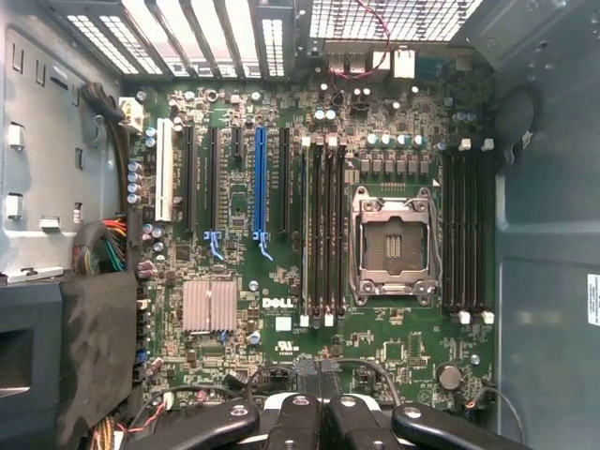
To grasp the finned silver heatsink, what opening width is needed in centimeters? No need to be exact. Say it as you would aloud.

four centimetres

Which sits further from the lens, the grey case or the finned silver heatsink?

the finned silver heatsink

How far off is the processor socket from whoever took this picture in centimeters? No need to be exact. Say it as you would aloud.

thirty-two centimetres

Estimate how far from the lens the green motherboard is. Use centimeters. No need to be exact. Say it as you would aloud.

thirty-two centimetres

